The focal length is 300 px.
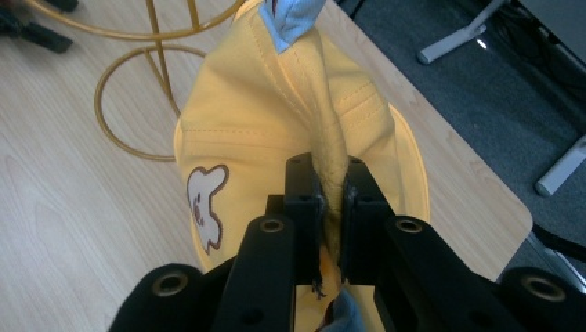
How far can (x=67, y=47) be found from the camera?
0.342 metres

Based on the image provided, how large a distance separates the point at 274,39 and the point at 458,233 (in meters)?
0.376

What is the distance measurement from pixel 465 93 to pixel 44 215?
60.29 inches

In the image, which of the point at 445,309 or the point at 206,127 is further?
the point at 206,127

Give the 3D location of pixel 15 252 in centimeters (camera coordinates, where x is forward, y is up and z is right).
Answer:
(26.9, -7.8, -24.9)

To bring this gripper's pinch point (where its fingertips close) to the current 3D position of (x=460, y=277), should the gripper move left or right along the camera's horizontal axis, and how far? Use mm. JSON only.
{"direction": "right", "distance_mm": 22}

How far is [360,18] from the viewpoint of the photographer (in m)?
1.392

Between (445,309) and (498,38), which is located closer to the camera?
(445,309)

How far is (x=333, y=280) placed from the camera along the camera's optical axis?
0.093m

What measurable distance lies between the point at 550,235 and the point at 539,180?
25.7 cm

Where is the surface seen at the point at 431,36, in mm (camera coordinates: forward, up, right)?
(1454, 628, 679)

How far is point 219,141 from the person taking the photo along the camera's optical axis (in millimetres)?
132

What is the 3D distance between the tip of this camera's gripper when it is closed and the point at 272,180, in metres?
0.021

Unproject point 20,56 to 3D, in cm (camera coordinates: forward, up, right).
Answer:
(33.6, 12.3, -30.7)

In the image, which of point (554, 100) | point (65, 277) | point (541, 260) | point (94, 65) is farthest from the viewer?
point (554, 100)

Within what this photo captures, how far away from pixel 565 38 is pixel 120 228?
66.68 inches

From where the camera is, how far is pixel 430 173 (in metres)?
0.404

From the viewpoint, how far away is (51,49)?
1.098 ft

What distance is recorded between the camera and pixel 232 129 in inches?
5.11

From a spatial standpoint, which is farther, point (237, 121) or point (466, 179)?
point (466, 179)

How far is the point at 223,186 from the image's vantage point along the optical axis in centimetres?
13.1

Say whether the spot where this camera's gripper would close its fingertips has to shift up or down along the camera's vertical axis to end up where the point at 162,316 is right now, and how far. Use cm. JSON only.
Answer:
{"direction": "down", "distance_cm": 1.9}

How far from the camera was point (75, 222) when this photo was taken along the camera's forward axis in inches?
11.35

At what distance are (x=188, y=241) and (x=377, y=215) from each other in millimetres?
269

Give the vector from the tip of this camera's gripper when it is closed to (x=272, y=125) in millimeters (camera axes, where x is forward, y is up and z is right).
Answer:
(11, 23, -17)

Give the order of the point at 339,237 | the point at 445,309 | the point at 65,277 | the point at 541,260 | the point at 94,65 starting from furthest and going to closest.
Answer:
the point at 541,260 → the point at 94,65 → the point at 65,277 → the point at 339,237 → the point at 445,309

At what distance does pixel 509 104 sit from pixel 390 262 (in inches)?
66.38
